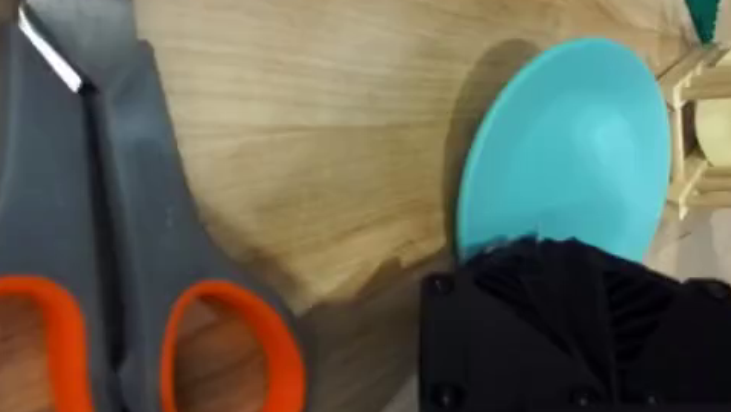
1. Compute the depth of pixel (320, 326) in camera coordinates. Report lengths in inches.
That's 5.8 in.
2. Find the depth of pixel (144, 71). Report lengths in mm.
About 103 mm from the camera.
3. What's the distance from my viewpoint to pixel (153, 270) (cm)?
10.4 cm.
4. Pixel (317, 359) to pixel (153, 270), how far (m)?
Somewhere around 0.057 m.
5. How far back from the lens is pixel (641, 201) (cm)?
22.8 cm from the camera.
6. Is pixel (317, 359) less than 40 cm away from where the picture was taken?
Yes.
